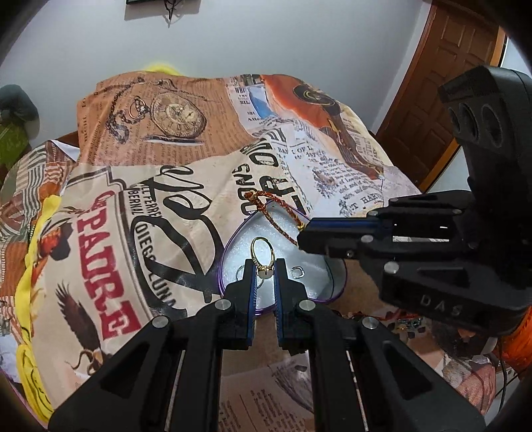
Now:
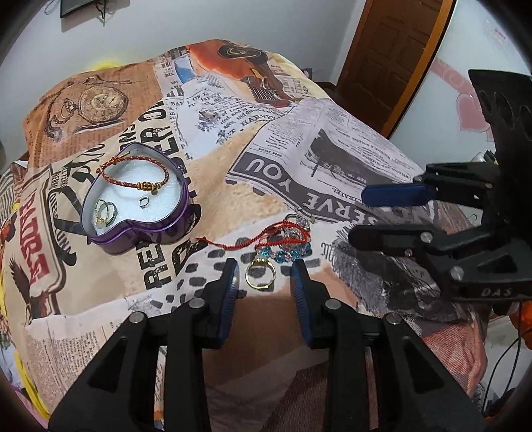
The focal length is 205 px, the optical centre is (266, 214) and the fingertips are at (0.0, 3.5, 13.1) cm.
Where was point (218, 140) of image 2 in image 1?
[341, 211]
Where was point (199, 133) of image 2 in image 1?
[320, 197]
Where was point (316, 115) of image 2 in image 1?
[401, 193]
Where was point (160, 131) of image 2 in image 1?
[278, 182]
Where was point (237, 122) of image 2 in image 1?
[356, 196]
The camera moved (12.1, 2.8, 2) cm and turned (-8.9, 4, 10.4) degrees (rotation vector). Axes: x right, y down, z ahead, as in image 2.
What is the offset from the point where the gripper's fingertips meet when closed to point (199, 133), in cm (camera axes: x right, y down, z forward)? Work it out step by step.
Same point in image 1: (320, 197)
Lens distortion: too large to triangulate
Depth ~ 21.9 cm
Right of the camera ~ -8.0 cm
Down from the camera ~ -9.6 cm
From the fingertips = (right, down, depth) - fingertips = (-8.0, -9.6, 21.9) - (0.0, 3.5, 13.1) = (-8.0, -13.1, 8.8) cm
Between the fingers? no
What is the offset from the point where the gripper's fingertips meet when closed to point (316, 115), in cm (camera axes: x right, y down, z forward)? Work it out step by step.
Same point in image 1: (401, 193)
Lens distortion: too large to triangulate
Depth ~ 27.0 cm
Right of the camera ~ 7.4 cm
Down from the camera ~ -14.5 cm
From the fingertips = (right, down, depth) - fingertips = (7.4, -14.5, 27.0) - (0.0, 3.5, 13.1) = (7.4, -18.0, 13.9) cm
Between the fingers? no
